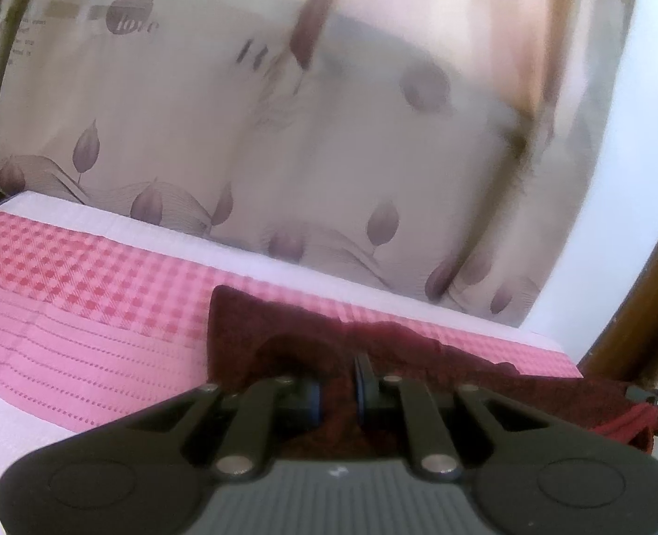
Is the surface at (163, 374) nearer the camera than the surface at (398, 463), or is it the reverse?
surface at (398, 463)
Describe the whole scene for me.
A dark, two-jawed gripper reaches toward a crumpled dark red cloth lying on a pink and white surface. Behind it hangs a pale curtain printed with leaf shapes, with light showing through part of it. A white wall and something brown are visible on the right.
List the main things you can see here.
Gripper, dark red cloth, pink checked cloth, patterned curtain, white wall
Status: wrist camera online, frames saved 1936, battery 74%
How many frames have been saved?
The status says 1936 frames have been saved.
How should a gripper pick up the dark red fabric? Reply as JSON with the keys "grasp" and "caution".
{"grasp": "pinch a raised fold of the fabric between the jaws and lift slowly", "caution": "avoid catching the cloth underneath it"}
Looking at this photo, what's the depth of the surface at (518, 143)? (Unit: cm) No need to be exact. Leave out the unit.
50
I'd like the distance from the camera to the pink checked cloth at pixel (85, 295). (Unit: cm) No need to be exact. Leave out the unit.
32
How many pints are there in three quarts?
There are six pints in three quarts.
